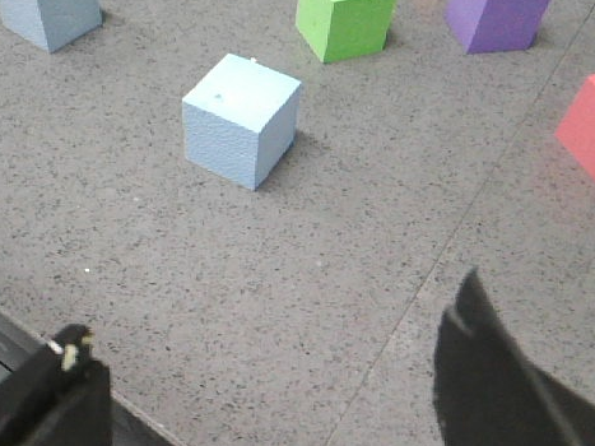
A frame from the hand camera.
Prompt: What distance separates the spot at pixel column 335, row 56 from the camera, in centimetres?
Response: 54.2 cm

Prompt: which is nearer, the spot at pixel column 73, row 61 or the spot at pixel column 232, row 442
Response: the spot at pixel column 232, row 442

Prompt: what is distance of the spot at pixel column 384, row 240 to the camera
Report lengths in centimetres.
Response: 43.1 cm

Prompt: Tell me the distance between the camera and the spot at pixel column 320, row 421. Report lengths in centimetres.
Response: 35.0 cm

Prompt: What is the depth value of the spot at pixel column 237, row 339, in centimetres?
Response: 37.4 cm

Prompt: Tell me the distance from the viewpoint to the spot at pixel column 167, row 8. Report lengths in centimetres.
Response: 57.1 cm

